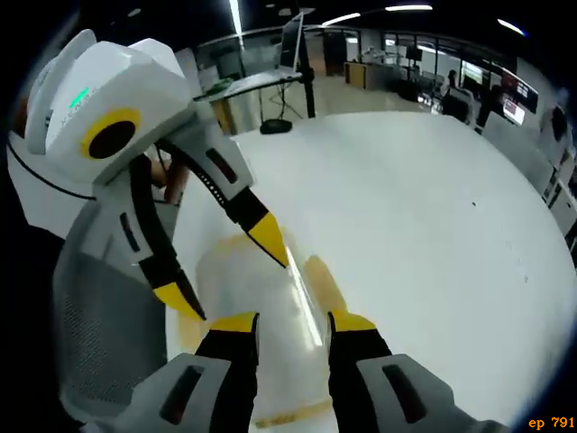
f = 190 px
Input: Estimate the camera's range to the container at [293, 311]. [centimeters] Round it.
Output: 21 centimetres
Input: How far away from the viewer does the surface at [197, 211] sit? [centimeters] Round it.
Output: 34 centimetres
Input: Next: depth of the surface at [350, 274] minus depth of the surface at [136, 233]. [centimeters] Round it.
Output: 13 centimetres
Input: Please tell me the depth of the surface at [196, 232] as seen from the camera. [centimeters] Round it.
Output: 31 centimetres
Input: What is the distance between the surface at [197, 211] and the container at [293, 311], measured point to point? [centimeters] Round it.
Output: 26 centimetres
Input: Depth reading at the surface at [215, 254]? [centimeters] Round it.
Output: 27 centimetres
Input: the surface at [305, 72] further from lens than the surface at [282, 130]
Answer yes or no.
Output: yes
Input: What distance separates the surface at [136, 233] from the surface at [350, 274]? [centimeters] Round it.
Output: 23 centimetres
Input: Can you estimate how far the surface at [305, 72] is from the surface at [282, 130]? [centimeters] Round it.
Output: 36 centimetres
